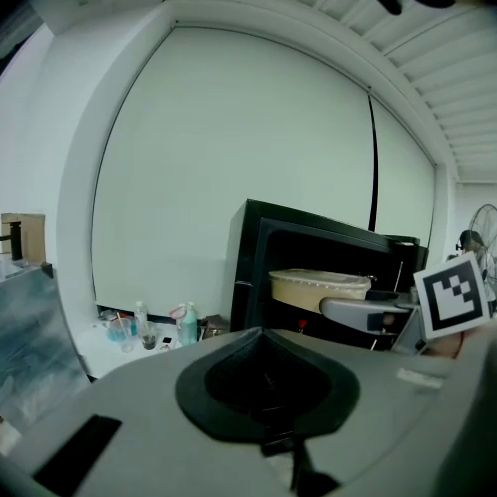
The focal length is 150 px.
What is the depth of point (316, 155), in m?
0.78
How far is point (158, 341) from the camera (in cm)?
64.7
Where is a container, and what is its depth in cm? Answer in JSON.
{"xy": [320, 289], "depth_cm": 19.0}
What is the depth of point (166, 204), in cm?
63.7
